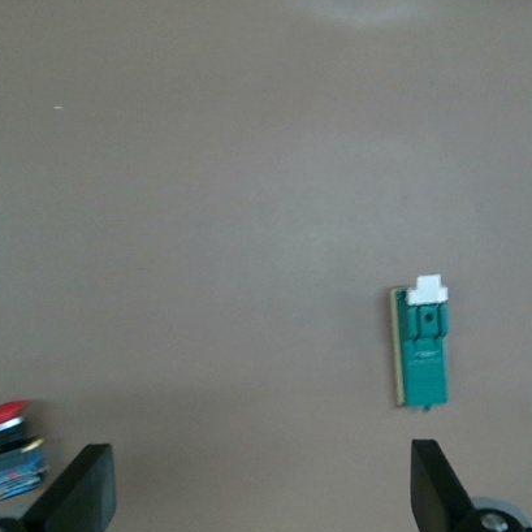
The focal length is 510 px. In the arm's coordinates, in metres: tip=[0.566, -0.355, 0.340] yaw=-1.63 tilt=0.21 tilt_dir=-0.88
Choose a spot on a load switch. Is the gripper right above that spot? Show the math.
Load switch: at (424, 347)
Going straight down, the gripper lands at: (234, 343)
Error right in the image ≈ 0.188 m
Error up in the image ≈ -0.007 m
Image right, in the arm's axes = (cos(yaw), sin(yaw)) = (cos(-1.63), sin(-1.63)) = (-0.059, -0.998)
Image up, in the arm's axes = (-sin(yaw), cos(yaw)) = (0.998, -0.059)
Move = error right × image right + error up × image up = 0.188 × (-0.059, -0.998) + (-0.007) × (0.998, -0.059) = (-0.018, -0.187) m
New position = tip + move = (0.566, -0.355) + (-0.018, -0.187) = (0.548, -0.542) m
Distance to move = √((-0.018)² + (-0.187)²) = 0.188 m
Lined up (within 0.02 m)? 0.188 ≥ 0.02, so no
